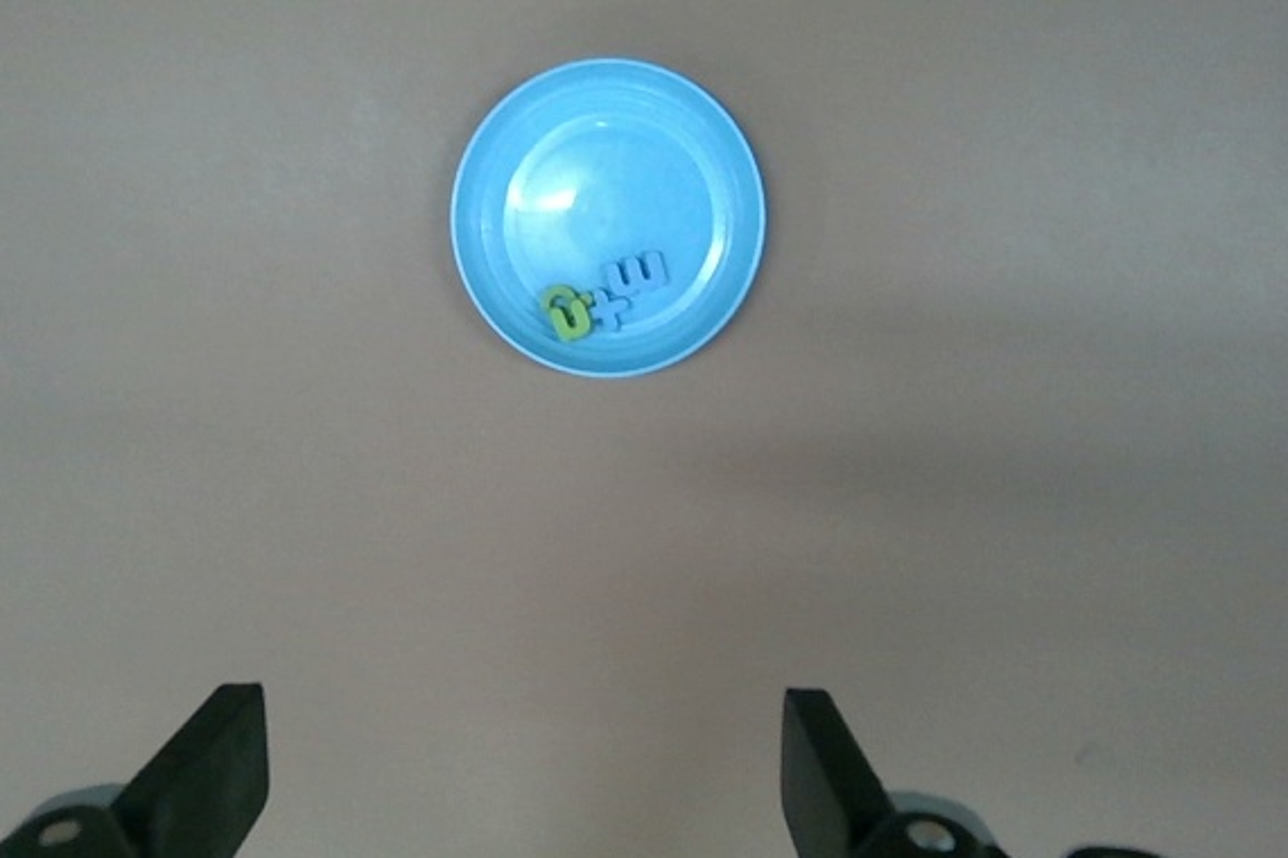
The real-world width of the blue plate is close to twenty centimetres.
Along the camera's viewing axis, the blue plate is fifty-seven centimetres out.
